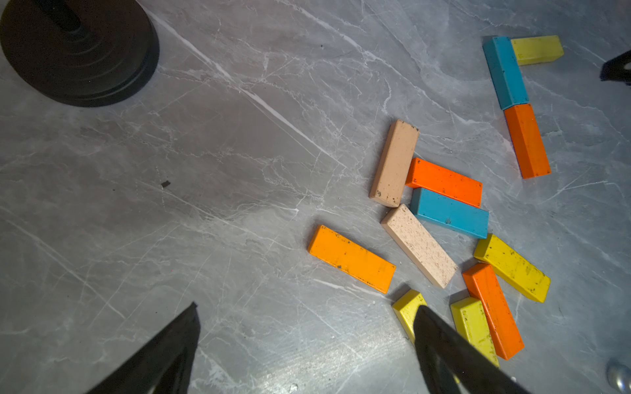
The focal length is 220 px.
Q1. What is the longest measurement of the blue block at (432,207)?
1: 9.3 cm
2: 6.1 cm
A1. 1

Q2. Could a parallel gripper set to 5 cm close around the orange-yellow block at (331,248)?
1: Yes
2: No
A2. 1

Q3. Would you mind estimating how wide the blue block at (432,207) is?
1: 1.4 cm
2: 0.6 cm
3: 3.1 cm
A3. 3

